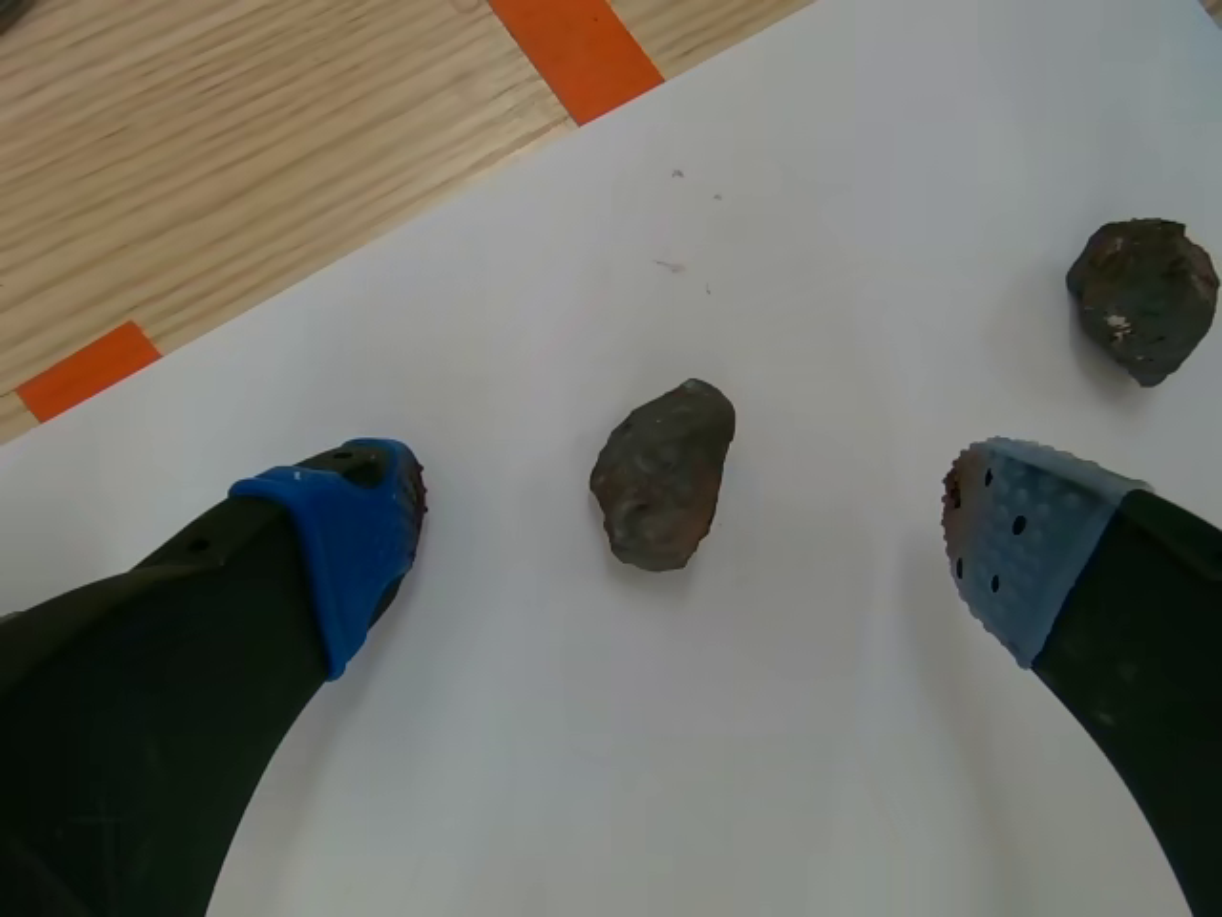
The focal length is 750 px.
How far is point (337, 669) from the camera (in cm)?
9.6
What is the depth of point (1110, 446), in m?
0.139
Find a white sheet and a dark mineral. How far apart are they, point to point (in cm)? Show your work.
White sheet: pixel (823, 247), depth ≈ 13.8 cm
Dark mineral: pixel (659, 478), depth ≈ 10.7 cm
Gap across the image ≈ 5.3 cm
Depth gap = 13.8 − 10.7 = 3.1 cm
Total distance = √(gap across the image² + depth gap²) = √(5.3² + 3.1²) = 6.1 cm
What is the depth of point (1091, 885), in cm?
12.2
